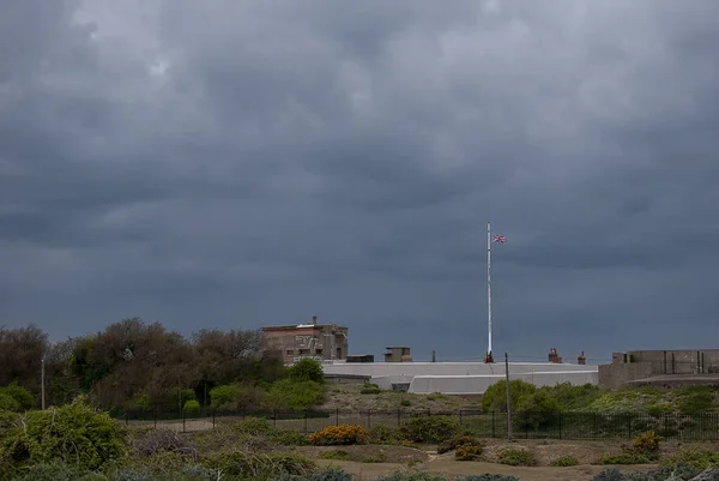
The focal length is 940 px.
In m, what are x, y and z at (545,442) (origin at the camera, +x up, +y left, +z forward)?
(-9.53, -8.82, 44.31)

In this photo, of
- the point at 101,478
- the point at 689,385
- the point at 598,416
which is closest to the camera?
the point at 101,478

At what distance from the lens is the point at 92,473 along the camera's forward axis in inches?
744

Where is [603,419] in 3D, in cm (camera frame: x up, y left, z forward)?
(-958, -1309, 5022)

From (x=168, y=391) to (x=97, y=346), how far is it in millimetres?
9323

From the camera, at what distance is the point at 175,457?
73.2 ft

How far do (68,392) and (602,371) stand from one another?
4150 cm

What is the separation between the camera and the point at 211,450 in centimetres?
2570

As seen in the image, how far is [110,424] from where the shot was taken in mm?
21984

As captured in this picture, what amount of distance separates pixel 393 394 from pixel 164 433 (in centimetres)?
4869

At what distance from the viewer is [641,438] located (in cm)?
3922

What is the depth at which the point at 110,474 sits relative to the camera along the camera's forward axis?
19.1m

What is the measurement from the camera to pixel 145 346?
3135 inches

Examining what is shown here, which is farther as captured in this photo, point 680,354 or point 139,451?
point 680,354

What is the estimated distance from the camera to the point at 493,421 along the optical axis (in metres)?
51.1

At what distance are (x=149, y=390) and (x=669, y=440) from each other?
41.7m

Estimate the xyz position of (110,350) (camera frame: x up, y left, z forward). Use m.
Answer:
(-9.22, 20.79, 78.25)

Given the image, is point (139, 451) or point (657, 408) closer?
point (139, 451)

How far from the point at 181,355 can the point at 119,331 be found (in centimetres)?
594

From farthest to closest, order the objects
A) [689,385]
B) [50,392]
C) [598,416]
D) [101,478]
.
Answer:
[50,392] → [689,385] → [598,416] → [101,478]

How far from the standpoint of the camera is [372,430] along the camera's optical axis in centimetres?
4769

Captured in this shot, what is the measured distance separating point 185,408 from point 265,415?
10.1 m

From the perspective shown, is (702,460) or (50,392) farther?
(50,392)
